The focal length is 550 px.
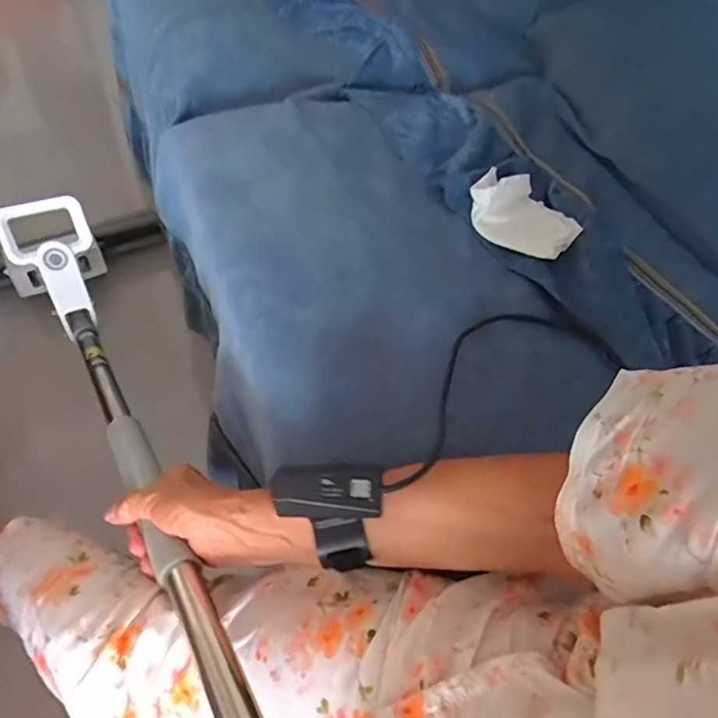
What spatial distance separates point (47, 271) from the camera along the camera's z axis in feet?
2.284

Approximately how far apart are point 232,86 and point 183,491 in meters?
0.598

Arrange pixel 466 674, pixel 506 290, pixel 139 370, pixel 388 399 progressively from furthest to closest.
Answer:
pixel 139 370 > pixel 506 290 > pixel 388 399 > pixel 466 674

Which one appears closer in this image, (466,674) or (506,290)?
(466,674)

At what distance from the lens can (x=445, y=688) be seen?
32.7 centimetres

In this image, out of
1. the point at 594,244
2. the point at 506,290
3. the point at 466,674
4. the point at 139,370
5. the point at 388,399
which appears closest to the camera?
the point at 466,674

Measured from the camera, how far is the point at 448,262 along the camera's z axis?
21.85 inches

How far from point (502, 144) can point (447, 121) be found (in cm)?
9.3

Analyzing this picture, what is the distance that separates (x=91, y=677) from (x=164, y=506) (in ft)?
0.383

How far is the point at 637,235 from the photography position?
2.071 ft

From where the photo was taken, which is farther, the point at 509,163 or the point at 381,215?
the point at 509,163

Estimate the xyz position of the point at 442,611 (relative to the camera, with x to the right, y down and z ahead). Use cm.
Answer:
(5.5, 16.6, 36.3)

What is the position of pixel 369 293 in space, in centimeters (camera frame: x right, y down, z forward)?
(1.0, -6.1, 51.2)

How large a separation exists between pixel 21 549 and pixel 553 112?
0.801 meters

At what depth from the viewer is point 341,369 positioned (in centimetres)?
46.4

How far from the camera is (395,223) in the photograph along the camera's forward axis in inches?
22.80

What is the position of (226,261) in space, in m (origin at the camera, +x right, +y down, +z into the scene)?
(-0.128, -0.094, 0.531)

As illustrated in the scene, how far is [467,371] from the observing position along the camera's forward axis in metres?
0.479

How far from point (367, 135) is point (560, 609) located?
53.3 cm

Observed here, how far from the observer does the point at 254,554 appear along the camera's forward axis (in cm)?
39.2

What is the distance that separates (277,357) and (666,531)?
333 mm

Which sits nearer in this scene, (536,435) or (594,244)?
(536,435)

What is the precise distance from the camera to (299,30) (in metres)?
0.848
